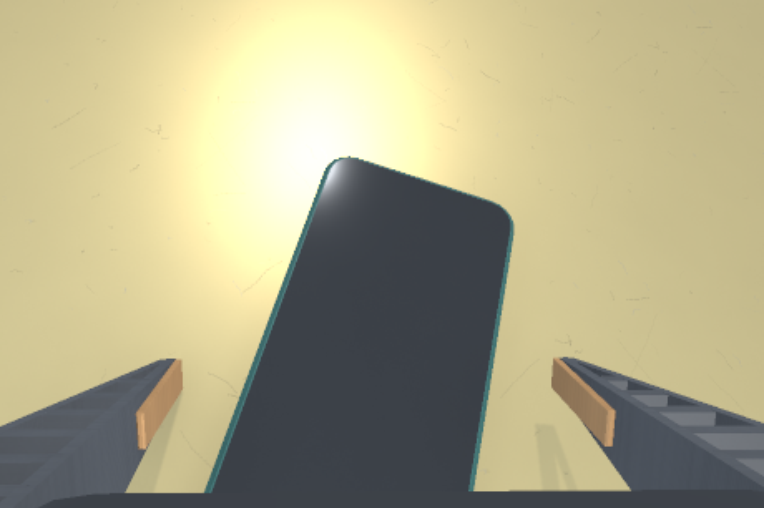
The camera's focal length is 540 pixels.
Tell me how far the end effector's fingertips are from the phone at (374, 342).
1.0 cm
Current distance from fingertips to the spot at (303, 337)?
2.2 cm
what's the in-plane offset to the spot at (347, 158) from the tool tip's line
left 0.5 cm and up 6.1 cm
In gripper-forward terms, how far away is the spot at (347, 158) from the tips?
4.6 cm
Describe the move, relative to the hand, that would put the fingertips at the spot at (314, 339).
left 1.6 cm, up 0.8 cm and forward 0.6 cm
